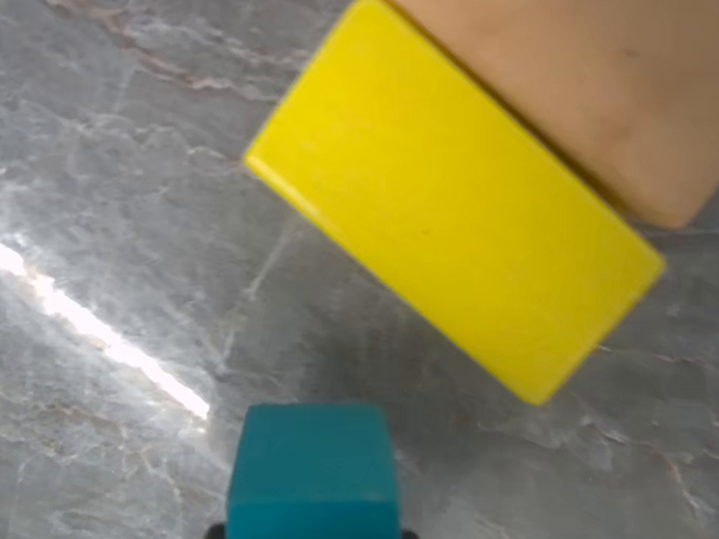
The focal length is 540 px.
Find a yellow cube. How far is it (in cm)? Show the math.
Pixel: (388, 149)
Edge pixels: (304, 73), (603, 334)
Size in the image = sqrt((603 - 304)^2 + (334 - 73)^2) = 397 px
True size ≈ 6.0 cm
Distance from the camera = focal length * true size / size in the image = 540 * 6.0 / 397 = 8.2 cm
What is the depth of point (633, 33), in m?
0.078
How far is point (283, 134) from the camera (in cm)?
8.2
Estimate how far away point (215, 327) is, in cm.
11.8
